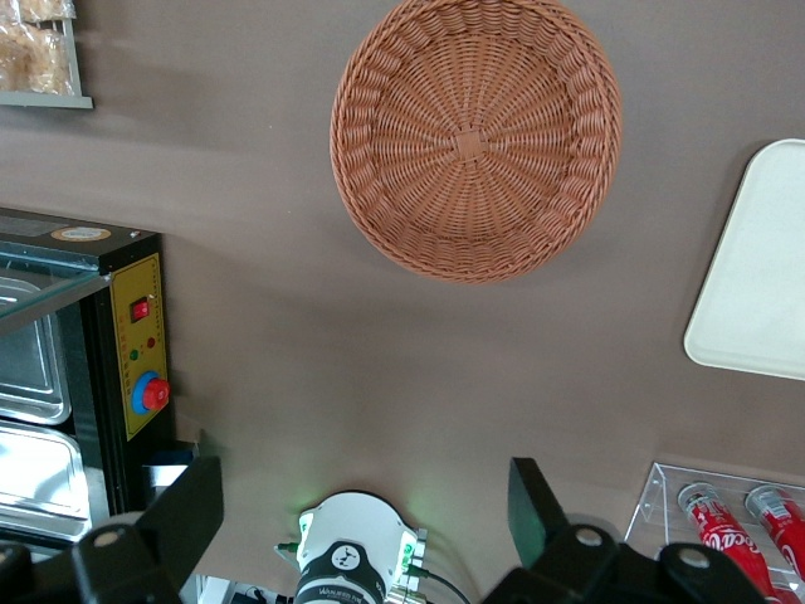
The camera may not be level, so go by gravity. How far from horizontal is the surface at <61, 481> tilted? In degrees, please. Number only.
2
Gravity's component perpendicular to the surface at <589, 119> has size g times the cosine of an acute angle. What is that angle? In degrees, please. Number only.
61
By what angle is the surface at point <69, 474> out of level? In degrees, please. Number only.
8
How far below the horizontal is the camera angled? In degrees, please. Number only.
68
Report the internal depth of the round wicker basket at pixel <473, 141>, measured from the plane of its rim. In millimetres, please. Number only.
47
